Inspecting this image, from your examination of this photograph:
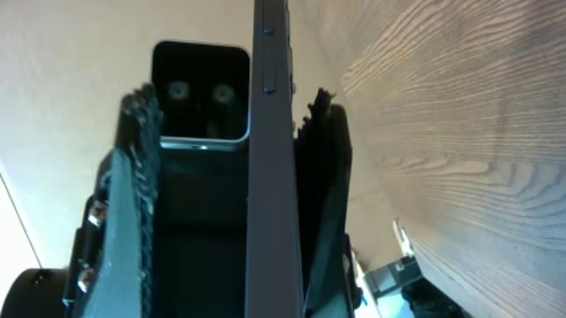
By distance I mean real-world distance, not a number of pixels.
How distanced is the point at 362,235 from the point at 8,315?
747 millimetres

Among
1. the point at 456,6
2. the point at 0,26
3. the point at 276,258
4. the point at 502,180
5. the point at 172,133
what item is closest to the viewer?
the point at 276,258

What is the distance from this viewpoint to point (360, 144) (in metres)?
0.873

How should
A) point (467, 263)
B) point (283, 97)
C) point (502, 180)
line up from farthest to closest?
point (467, 263) → point (502, 180) → point (283, 97)

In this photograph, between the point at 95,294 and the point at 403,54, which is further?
the point at 403,54

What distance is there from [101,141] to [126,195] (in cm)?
81.7

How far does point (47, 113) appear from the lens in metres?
0.838

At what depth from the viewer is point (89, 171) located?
845 mm

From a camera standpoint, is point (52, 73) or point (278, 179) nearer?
point (278, 179)

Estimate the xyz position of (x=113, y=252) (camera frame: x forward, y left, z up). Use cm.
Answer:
(10.1, 4.0, -2.2)

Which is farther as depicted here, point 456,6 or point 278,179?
point 456,6

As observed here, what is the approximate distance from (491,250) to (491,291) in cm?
8.7

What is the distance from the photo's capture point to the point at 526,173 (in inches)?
13.56

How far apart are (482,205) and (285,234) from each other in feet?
1.454

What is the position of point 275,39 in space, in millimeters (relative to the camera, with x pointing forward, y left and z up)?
(95, 2, 25)

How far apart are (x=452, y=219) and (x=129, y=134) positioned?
537 mm

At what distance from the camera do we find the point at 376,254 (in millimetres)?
883

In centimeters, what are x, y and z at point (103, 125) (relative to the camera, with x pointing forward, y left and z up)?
(84.6, 34.3, 6.3)

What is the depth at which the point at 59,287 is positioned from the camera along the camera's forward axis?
0.205m

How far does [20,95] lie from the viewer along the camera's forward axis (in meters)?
0.833

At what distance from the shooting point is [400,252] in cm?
88.3

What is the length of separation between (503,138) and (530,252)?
0.380ft

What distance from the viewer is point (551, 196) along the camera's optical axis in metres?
0.323
